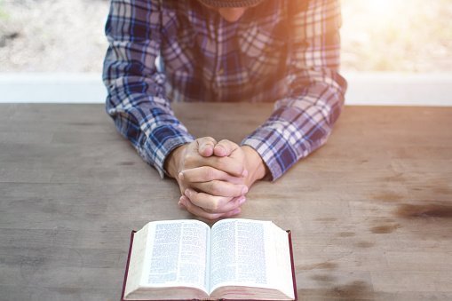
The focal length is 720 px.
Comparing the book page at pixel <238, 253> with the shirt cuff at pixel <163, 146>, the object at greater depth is the shirt cuff.
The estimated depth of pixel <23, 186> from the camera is 1.71 metres.
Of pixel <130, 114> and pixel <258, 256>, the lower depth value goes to pixel <258, 256>.
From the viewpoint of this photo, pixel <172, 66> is 2.03 metres away.
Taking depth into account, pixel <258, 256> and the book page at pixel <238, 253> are 0.04 metres apart.
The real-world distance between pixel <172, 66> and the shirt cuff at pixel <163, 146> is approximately 0.39 metres.
